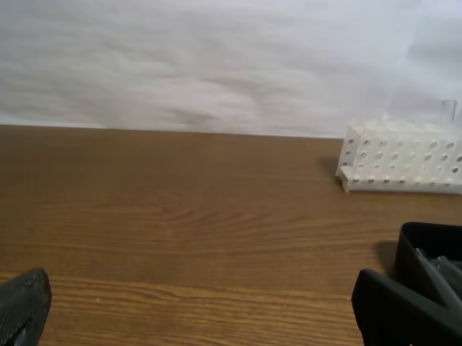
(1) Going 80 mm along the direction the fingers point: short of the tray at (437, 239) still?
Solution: yes
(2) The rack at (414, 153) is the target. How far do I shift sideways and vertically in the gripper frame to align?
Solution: right: 286 mm, down: 89 mm
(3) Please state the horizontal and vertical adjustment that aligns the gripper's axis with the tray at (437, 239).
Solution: right: 248 mm, down: 135 mm
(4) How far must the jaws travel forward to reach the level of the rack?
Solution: 332 mm
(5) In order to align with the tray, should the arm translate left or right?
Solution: right
